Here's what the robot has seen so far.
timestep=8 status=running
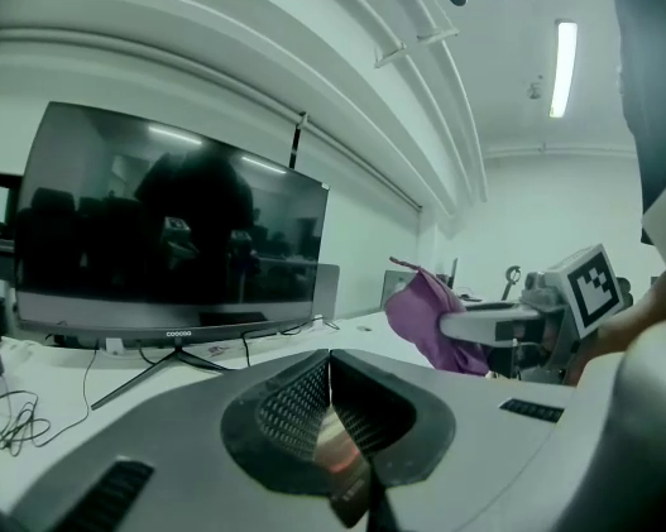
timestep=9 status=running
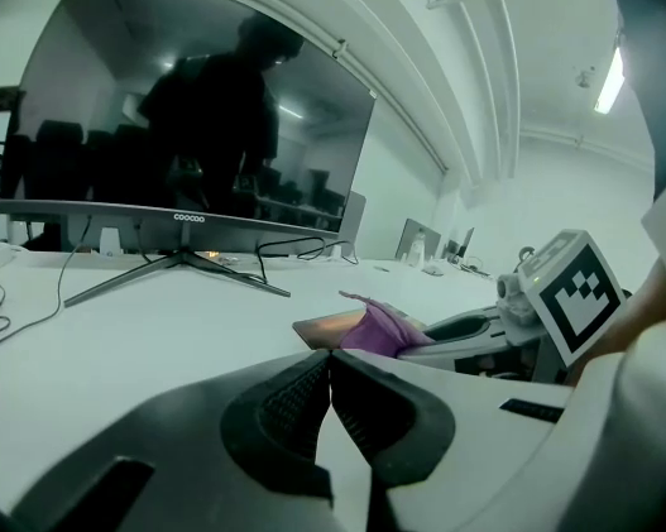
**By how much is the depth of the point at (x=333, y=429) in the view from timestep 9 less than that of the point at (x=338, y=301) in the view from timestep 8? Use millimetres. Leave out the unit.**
1086

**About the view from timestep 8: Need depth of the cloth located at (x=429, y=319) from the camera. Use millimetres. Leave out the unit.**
194

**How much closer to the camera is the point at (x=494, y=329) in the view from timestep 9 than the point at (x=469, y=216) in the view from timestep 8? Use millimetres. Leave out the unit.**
2341

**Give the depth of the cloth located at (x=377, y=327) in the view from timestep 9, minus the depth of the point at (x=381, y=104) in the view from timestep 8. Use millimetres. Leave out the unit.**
-737

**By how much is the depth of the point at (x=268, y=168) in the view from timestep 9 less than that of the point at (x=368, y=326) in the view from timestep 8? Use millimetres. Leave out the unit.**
534

